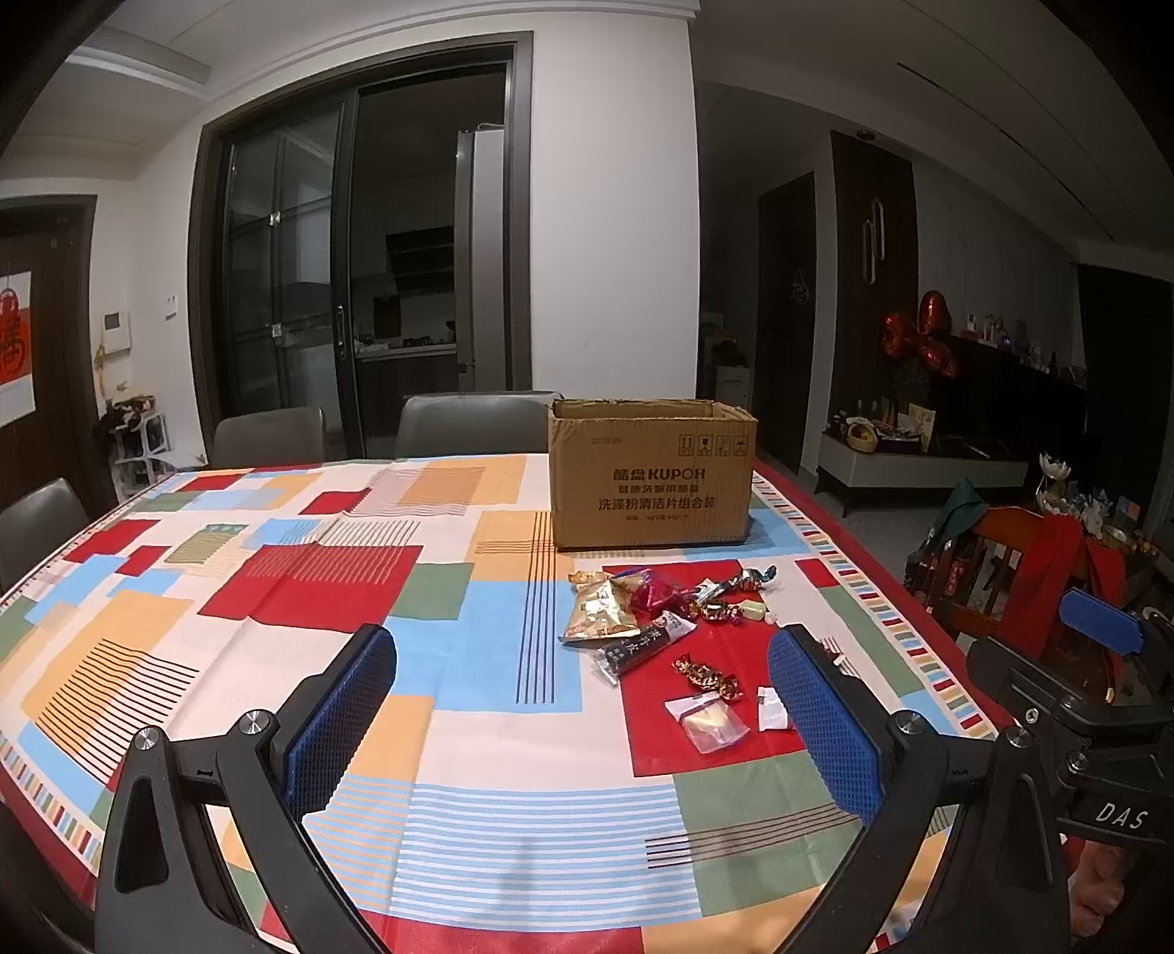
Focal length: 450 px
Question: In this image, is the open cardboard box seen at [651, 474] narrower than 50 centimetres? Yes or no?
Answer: Yes

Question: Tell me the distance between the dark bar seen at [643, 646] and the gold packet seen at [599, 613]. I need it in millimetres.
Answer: 48 millimetres

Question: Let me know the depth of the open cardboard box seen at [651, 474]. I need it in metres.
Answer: 0.490 metres

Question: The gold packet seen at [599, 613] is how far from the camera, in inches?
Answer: 14.7 inches

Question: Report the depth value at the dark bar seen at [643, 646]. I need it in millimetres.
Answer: 352 millimetres

